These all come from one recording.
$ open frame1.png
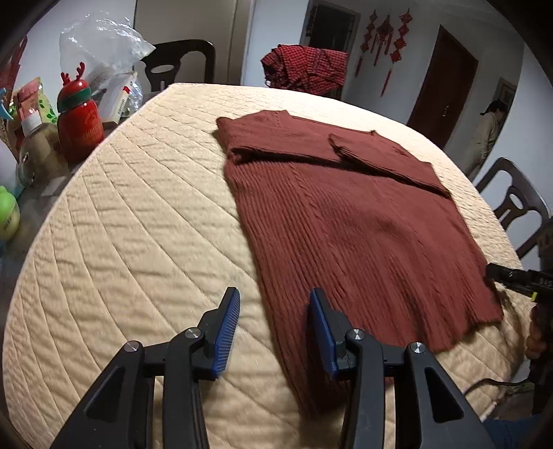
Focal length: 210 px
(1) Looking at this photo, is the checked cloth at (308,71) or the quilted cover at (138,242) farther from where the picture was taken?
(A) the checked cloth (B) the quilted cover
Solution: A
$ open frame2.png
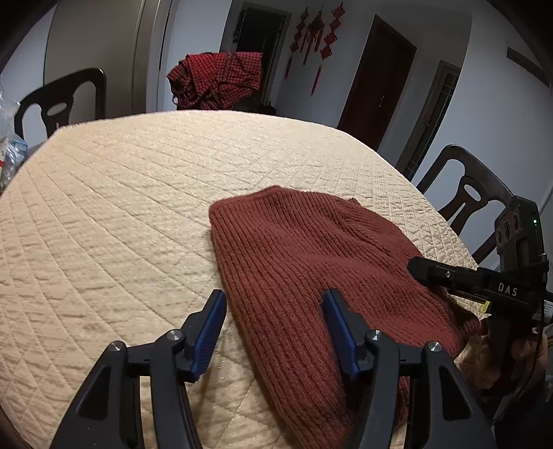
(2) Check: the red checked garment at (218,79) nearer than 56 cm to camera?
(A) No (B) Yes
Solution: A
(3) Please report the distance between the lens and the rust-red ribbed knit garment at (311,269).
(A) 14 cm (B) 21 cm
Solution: A
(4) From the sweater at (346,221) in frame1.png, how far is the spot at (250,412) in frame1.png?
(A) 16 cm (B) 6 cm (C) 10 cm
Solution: A
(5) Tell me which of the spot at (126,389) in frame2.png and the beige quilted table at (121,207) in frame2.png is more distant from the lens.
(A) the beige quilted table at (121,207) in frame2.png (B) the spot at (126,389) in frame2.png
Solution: A
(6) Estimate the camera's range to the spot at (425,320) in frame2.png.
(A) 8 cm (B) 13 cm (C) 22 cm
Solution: B
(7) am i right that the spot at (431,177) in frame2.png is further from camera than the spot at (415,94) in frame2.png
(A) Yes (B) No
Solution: B
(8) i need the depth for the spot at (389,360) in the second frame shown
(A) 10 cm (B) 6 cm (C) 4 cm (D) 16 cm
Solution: B
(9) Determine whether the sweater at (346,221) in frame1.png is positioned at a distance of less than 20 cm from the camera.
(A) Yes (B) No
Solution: A
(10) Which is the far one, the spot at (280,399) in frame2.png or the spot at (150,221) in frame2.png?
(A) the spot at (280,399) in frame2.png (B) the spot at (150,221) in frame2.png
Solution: B
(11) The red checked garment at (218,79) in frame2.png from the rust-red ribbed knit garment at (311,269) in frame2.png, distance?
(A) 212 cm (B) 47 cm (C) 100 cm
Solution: C
